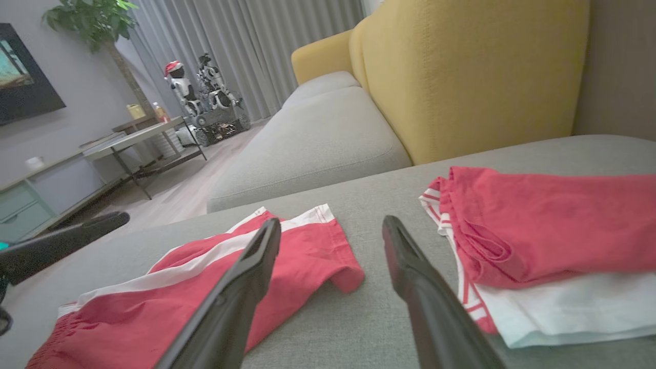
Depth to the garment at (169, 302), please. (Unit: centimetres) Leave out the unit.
24.2
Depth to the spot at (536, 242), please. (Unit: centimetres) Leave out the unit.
18.3
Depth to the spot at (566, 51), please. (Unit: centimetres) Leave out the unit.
41.0
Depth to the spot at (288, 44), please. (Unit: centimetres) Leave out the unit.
330.7
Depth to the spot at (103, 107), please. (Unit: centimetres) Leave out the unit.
263.6
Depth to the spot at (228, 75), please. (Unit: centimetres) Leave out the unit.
346.7
